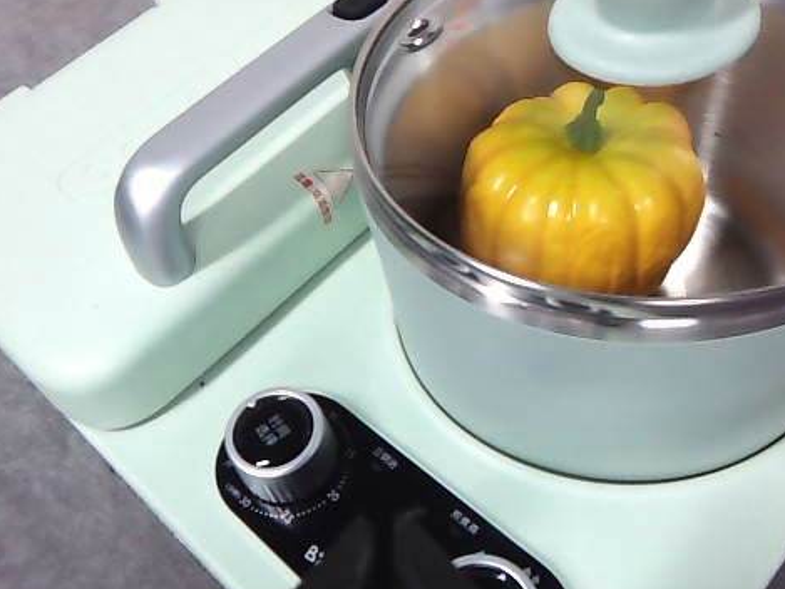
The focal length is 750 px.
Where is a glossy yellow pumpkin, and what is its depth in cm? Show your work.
Location: (584, 181)
Edges: (464, 173), (704, 199)
Size in pixels = √((704 − 464)² + (199 − 173)²) = 241 px
Physical size ≈ 7.8 cm
Distance = focal length × physical size ÷ size in pixels = 750 × 7.8 ÷ 241 = 24.3 cm
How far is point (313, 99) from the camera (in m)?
0.289
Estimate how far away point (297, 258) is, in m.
0.286
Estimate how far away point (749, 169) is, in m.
0.255
